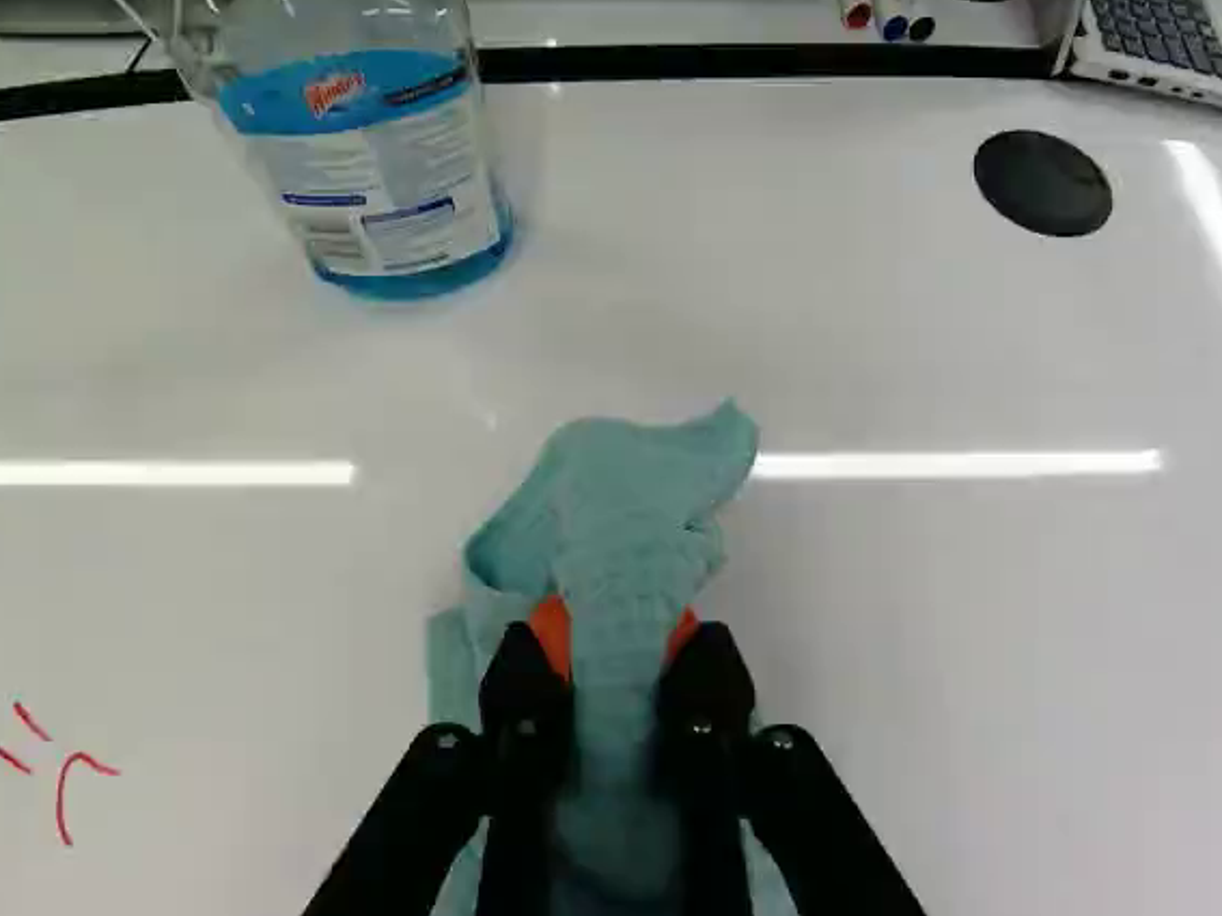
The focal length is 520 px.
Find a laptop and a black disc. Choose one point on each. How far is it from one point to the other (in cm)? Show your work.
Laptop: at (1173, 31), depth: about 34.2 cm
Black disc: at (1044, 182), depth: about 32.1 cm
Difference in the image plane: about 19.0 cm
Depth difference = 34.2 - 32.1 = 2.1 cm
Distance = sqrt(difference in the image plane^2 + depth difference^2) = sqrt(19.0^2 + 2.1^2) = 19.1 cm
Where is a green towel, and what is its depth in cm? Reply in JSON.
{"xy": [617, 511], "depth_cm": 13.8}
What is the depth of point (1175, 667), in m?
0.24
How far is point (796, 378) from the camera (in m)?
0.28
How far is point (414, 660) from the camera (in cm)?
23.3
